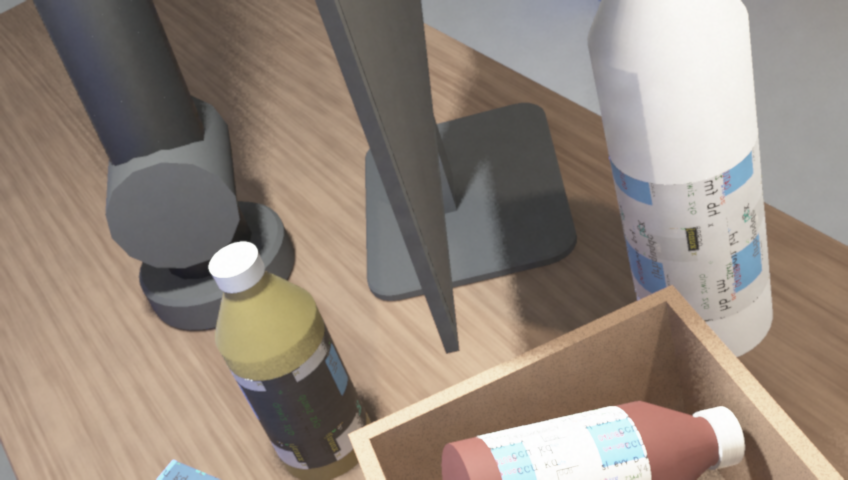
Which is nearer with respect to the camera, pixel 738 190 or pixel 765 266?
pixel 738 190

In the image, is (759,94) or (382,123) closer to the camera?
(382,123)

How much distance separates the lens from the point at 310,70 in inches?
45.36

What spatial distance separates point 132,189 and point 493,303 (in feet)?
0.923

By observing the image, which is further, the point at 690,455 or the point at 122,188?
the point at 122,188

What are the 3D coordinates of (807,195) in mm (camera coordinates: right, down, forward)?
(770, -89, 2141)

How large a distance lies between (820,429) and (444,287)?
0.826 ft

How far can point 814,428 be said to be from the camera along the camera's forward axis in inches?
25.56

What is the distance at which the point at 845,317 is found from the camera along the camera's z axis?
707 millimetres

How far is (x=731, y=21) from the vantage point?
567 mm

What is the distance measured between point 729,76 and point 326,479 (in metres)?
0.369

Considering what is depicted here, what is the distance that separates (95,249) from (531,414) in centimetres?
54.8

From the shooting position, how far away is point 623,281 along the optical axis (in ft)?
2.581

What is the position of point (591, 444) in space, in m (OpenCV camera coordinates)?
(0.080, 0.098, 0.509)

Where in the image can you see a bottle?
(603, 447)

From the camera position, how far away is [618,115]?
602 mm

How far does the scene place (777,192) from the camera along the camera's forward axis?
2171 millimetres

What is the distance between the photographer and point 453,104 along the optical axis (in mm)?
1027
